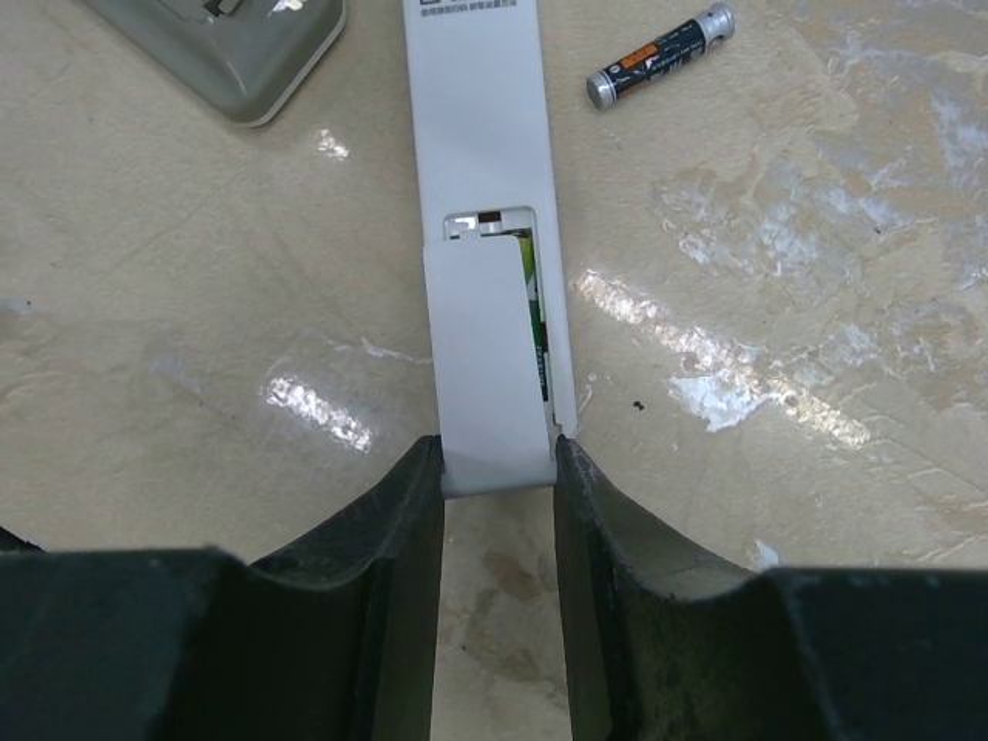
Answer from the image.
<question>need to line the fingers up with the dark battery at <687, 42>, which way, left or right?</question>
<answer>Right</answer>
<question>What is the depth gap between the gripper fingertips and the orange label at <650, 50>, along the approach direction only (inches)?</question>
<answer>3.7 inches</answer>
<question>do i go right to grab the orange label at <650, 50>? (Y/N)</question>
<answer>Y</answer>
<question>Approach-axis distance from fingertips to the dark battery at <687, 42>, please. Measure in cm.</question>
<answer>9.5 centimetres</answer>
